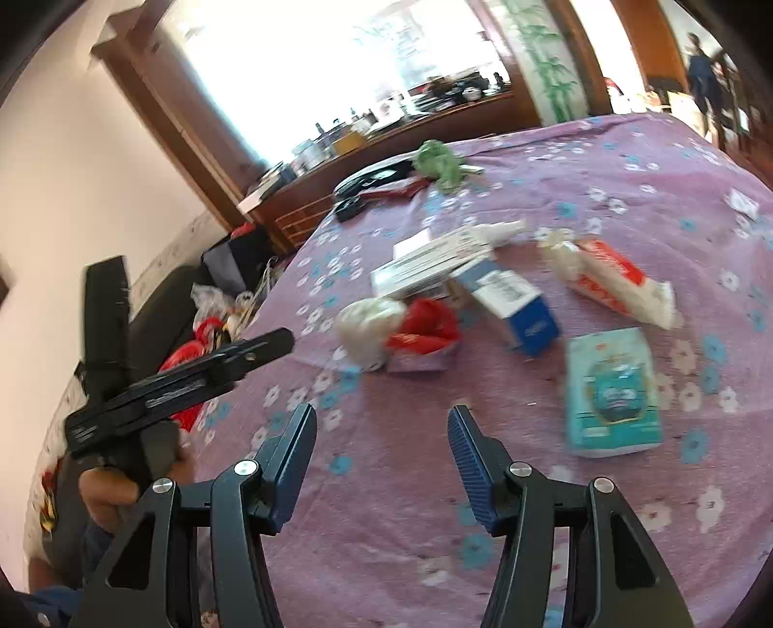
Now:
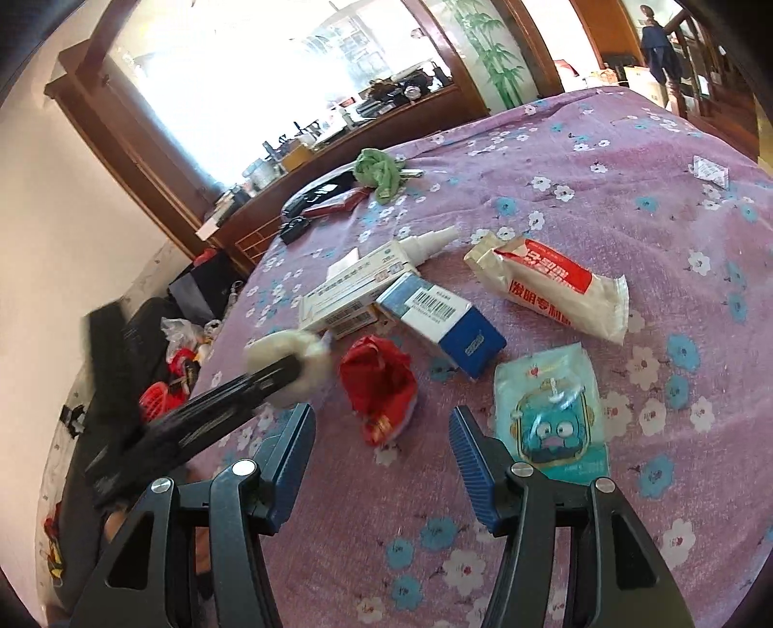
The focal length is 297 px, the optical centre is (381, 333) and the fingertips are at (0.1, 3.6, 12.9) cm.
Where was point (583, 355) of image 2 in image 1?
[640, 338]
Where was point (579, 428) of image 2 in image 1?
[638, 395]
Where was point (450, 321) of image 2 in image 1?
[519, 302]
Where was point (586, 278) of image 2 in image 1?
[642, 277]
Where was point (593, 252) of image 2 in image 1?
[644, 259]
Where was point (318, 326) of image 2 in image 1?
[398, 294]
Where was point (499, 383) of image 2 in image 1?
[572, 353]
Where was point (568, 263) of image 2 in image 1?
[627, 263]
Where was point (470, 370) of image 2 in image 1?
[529, 349]
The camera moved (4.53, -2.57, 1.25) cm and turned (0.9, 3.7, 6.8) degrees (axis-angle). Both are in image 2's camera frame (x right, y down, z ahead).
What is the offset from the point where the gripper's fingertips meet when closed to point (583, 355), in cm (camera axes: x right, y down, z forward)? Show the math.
Same point in image 1: (640, 338)
Lens distortion: too large to triangulate
Depth ≈ 13.0 cm
Right of the camera ≈ 10.7 cm
Down from the camera ≈ 1.2 cm
Offset = (right, down, depth) − fingertips = (10.7, 1.2, 13.0) − (0.1, 3.6, 12.9) = (10.6, -2.4, 0.1) cm
Between the fingers? no
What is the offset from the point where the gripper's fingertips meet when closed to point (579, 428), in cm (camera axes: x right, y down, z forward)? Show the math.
Same point in image 1: (638, 395)
Lens distortion: too large to triangulate
Depth ≈ 11.1 cm
Right of the camera ≈ 9.2 cm
Down from the camera ≈ 4.4 cm
Offset = (right, down, depth) − fingertips = (9.2, 4.4, 11.1) − (0.1, 3.6, 12.9) = (9.1, 0.8, -1.8) cm
Between the fingers? no
